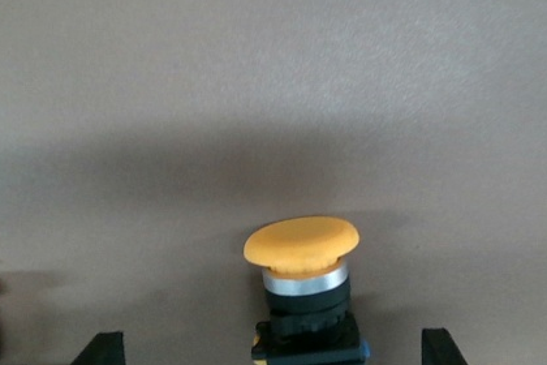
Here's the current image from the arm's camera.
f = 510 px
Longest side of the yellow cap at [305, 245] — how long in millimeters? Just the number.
38
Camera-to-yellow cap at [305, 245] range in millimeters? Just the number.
172
